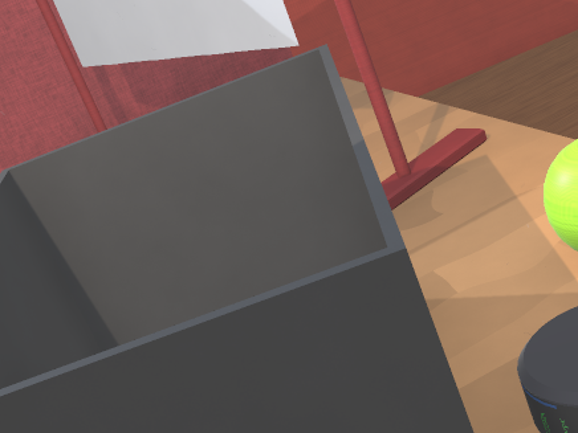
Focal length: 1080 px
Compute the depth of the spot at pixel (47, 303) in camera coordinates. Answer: 59.7 cm
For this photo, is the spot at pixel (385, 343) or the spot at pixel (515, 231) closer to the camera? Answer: The spot at pixel (385, 343)
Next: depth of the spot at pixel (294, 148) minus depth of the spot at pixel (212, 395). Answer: 28.1 cm
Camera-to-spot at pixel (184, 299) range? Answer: 65.2 cm
